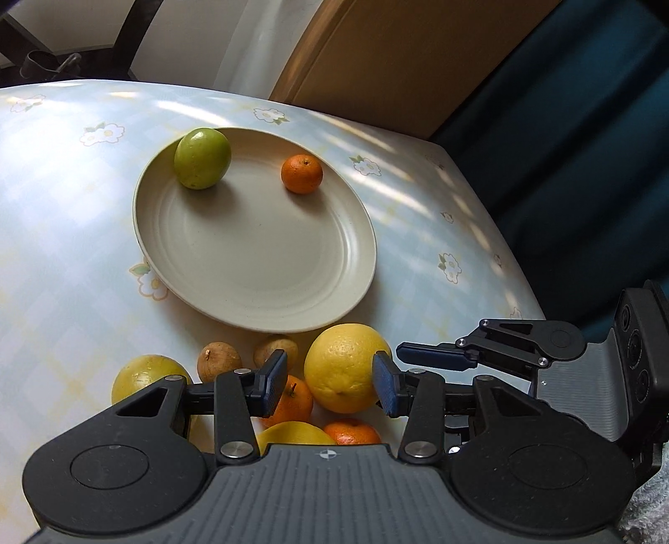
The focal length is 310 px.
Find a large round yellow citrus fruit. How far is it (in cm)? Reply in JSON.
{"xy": [338, 363], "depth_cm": 16.0}
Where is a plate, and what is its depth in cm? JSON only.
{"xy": [256, 255], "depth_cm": 23.1}
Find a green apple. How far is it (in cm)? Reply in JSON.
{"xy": [203, 155], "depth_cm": 20.2}
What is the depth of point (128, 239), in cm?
18.6
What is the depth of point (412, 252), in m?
0.34
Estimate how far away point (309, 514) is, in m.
0.04
